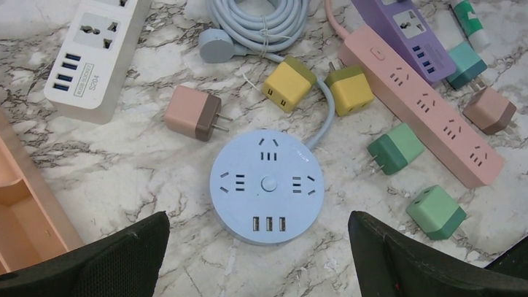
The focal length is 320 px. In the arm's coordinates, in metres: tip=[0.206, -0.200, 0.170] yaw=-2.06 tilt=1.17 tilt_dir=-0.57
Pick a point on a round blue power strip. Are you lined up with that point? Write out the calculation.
Round blue power strip: at (265, 180)
Spot straight below the gripper: (232, 245)
Gap right in the image ≈ 0.027 m
Gap up in the image ≈ 0.056 m
Image right, in the arm's axes = (cos(yaw), sin(yaw)) = (cos(-2.06), sin(-2.06)) = (-0.470, -0.883)
Image up, in the arm's axes = (-sin(yaw), cos(yaw)) = (0.883, -0.470)
Move = gap right × image right + gap up × image up = 0.027 × (-0.470, -0.883) + 0.056 × (0.883, -0.470) = (0.037, -0.050) m
Target = tip + move = (0.206, -0.200) + (0.037, -0.050) = (0.243, -0.250) m
Distance to move = √(0.037² + (-0.050)²) = 0.062 m
Lined up (within 0.02 m)? 0.062 ≥ 0.02, so no
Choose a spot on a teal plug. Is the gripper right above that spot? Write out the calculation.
Teal plug: at (435, 211)
Spot straight below the gripper: (232, 245)
Gap right in the image ≈ 0.206 m
Gap up in the image ≈ 0.034 m
Image right, in the arm's axes = (cos(yaw), sin(yaw)) = (cos(-2.06), sin(-2.06)) = (-0.470, -0.883)
Image up, in the arm's axes = (-sin(yaw), cos(yaw)) = (0.883, -0.470)
Move = gap right × image right + gap up × image up = 0.206 × (-0.470, -0.883) + 0.034 × (0.883, -0.470) = (-0.067, -0.198) m
Target = tip + move = (0.206, -0.200) + (-0.067, -0.198) = (0.139, -0.398) m
Distance to move = √((-0.067)² + (-0.198)²) = 0.209 m
Lined up (within 0.02 m)? 0.209 ≥ 0.02, so no
